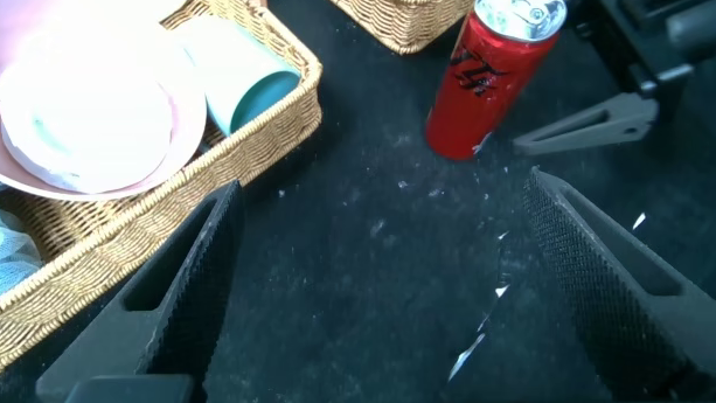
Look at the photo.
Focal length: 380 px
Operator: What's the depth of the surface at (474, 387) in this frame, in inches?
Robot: 11.1
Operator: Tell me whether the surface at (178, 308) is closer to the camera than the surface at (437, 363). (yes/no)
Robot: Yes
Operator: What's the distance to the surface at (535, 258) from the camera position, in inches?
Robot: 12.7
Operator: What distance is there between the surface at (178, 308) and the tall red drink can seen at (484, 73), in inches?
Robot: 9.4
